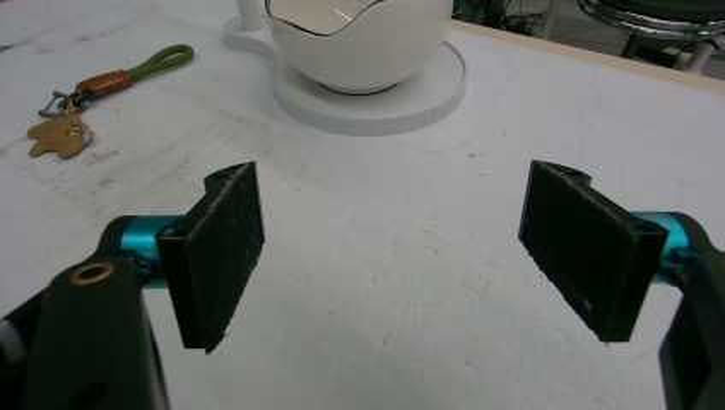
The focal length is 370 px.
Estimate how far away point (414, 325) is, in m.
0.175
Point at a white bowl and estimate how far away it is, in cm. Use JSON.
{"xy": [358, 43], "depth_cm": 22.9}
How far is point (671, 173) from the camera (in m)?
0.244
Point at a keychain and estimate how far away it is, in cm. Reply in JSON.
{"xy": [62, 134], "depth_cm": 27.2}
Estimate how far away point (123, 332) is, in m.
0.054
